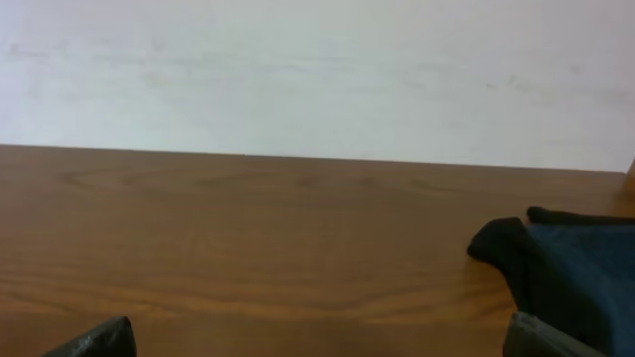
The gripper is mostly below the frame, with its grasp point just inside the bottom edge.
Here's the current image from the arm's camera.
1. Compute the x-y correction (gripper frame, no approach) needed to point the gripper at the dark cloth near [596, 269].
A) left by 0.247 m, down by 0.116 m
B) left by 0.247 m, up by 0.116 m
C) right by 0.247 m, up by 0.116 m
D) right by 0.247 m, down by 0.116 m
D) right by 0.247 m, down by 0.116 m
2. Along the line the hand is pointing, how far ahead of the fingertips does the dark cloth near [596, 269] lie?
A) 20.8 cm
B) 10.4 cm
A) 20.8 cm
